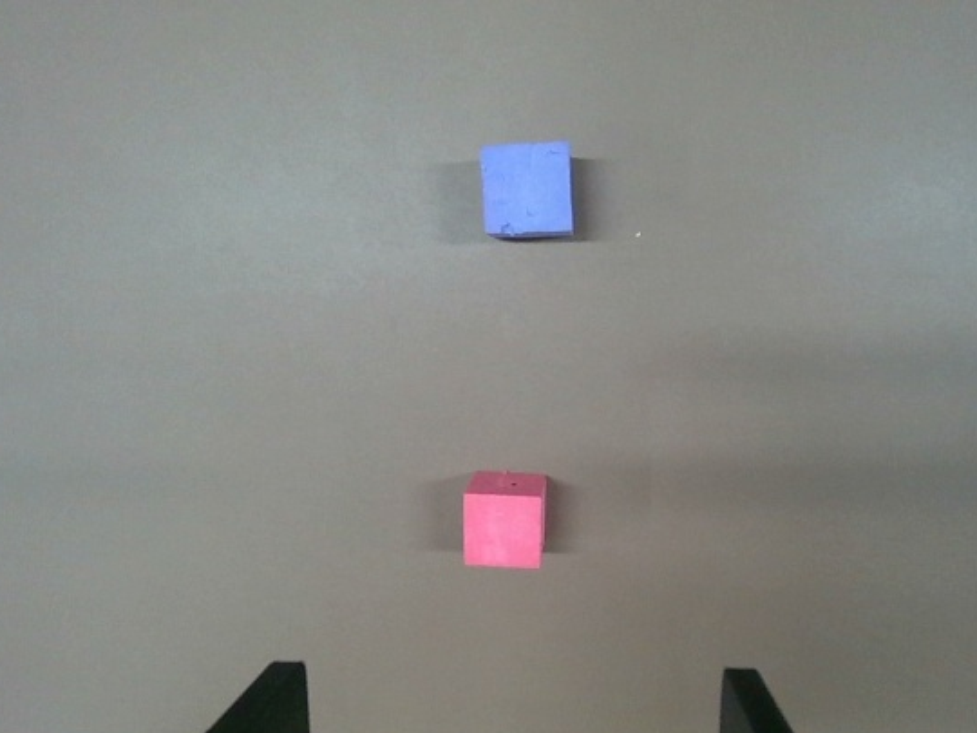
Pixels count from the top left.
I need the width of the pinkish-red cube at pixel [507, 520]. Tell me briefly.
Looks like 6.5 cm.
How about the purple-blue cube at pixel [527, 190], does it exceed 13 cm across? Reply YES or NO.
NO
